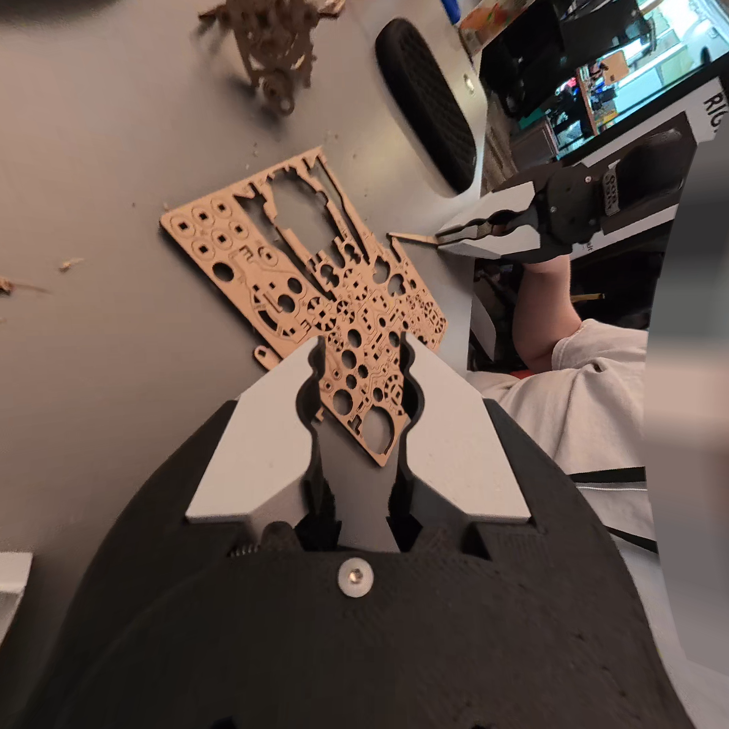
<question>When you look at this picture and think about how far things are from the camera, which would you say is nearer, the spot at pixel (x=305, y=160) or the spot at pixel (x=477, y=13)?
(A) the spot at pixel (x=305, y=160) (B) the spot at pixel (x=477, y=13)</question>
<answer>A</answer>
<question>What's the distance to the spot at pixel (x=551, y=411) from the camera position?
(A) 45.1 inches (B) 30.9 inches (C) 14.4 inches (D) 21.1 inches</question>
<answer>C</answer>
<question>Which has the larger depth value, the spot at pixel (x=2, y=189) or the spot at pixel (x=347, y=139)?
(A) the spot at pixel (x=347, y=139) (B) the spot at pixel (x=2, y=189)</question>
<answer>A</answer>
